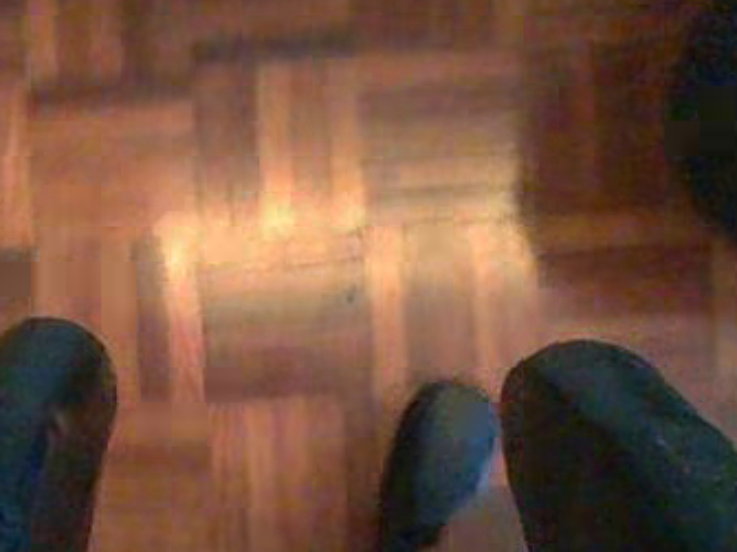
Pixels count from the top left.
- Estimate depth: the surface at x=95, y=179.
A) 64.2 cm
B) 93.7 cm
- A
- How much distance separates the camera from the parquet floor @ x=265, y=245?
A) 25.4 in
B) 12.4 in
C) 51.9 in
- A
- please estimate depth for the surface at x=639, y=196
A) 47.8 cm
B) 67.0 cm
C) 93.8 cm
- B
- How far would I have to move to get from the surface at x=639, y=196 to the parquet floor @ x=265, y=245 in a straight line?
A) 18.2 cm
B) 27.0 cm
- B
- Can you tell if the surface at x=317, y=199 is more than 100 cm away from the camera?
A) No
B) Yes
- A
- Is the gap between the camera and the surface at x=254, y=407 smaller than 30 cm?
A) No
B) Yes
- A
